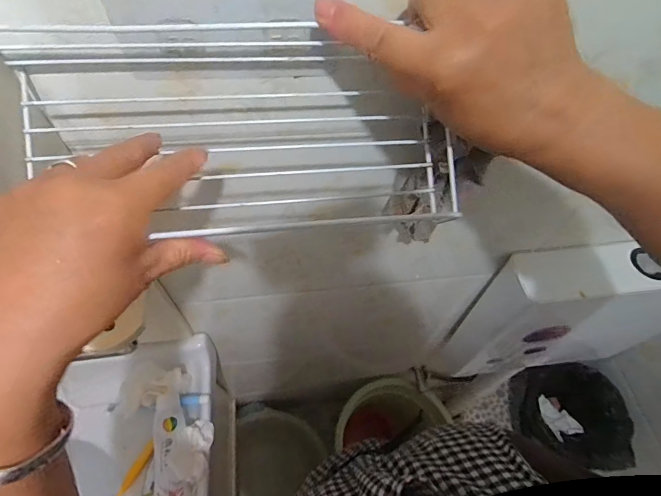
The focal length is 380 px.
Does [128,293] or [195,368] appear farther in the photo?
[195,368]

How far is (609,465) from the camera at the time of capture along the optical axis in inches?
41.79

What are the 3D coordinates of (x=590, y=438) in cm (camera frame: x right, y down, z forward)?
(75.4, 55.4, 110.6)

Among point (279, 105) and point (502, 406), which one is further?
point (502, 406)

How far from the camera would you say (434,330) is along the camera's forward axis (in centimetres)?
78.1

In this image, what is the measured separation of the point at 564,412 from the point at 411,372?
560 mm

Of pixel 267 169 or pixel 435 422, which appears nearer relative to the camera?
pixel 267 169

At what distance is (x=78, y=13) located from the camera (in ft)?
0.726

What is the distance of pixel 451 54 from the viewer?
7.48 inches

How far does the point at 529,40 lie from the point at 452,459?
298 mm

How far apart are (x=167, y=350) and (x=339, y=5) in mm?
579

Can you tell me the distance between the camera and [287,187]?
38.7cm

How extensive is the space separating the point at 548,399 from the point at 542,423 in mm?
158

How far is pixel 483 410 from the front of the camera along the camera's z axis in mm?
1289

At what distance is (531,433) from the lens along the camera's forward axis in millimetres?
1141

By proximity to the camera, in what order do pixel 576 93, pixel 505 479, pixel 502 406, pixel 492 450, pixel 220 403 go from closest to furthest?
pixel 576 93
pixel 505 479
pixel 492 450
pixel 220 403
pixel 502 406

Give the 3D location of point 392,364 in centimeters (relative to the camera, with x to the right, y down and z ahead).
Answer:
(17.3, 32.3, 105.8)

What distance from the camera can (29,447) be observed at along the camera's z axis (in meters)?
0.171

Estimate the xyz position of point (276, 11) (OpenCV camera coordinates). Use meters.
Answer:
(-0.033, -0.146, 0.235)

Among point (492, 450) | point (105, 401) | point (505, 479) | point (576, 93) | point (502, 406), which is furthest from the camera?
point (502, 406)

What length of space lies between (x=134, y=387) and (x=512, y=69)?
2.157ft

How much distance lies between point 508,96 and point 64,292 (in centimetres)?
23.2

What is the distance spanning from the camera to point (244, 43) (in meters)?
0.249
